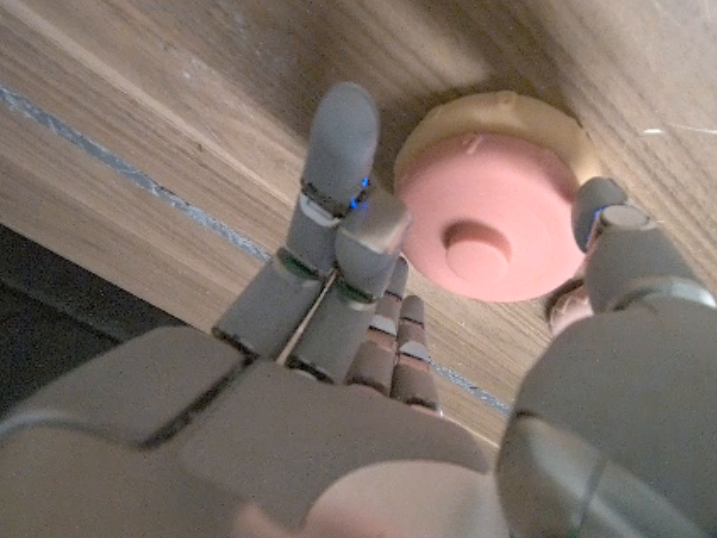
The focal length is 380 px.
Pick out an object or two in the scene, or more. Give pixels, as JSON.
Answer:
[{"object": "pink ring", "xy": [489, 231]}]

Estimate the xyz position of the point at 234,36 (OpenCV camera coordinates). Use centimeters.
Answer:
(-5.0, -9.0, 17.3)

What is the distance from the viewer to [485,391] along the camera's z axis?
1.153ft

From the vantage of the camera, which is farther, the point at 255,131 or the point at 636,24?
the point at 255,131

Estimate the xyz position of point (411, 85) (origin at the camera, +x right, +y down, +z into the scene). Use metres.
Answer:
(0.022, -0.068, 0.156)

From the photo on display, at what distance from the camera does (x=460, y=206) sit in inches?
5.65

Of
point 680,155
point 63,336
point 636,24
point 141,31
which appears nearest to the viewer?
point 636,24

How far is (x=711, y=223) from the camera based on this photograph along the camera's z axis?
14.5cm

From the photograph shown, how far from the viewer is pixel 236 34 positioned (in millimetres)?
172

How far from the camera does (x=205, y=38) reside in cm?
17.9

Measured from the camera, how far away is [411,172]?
0.15 metres

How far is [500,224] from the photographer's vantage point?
14.1cm

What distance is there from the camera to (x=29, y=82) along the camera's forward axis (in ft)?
0.83

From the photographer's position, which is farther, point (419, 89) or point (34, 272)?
point (34, 272)

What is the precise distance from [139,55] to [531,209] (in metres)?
0.20

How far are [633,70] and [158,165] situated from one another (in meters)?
0.26

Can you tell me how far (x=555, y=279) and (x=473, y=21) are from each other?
93 mm

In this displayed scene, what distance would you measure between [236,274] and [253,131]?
6.51 inches
